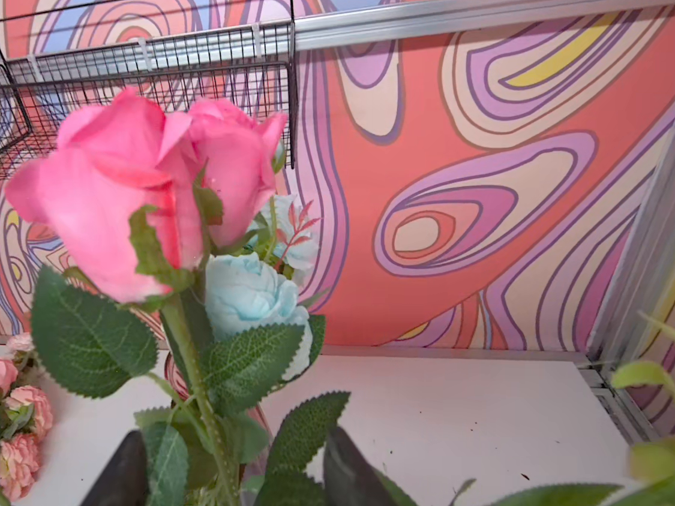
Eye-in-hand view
What's the camera depth reading for pixel (75, 441)? Measure in centimeters. Roughly is fine. Format: JSON
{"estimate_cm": 51}

From where the camera sits, does pixel (243, 124) lie nearer than pixel (488, 153)? Format: JSON
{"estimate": true}

Estimate the camera's range to pixel (667, 81). Measure in centimeters. Roughly is fine. Format: JSON
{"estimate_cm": 53}

How far apart are pixel (667, 81) and pixel (482, 126) in real space, point to point? Measure in centimeters. Roughly is fine. Format: JSON
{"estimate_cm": 17}

Depth of pixel (504, 88) from the viewer? Measure in centimeters. Roughly is fine. Format: JSON
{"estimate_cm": 52}

Say the depth of pixel (281, 68). Measure in centimeters. Roughly is fine. Format: JSON
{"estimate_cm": 48}

Would pixel (482, 126) be more than 91 cm from the camera in this shot? Format: JSON
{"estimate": false}

Let me check the distance from pixel (488, 153) to pixel (243, 124). Measure in centimeters. Roughly is fine. Format: JSON
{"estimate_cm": 47}

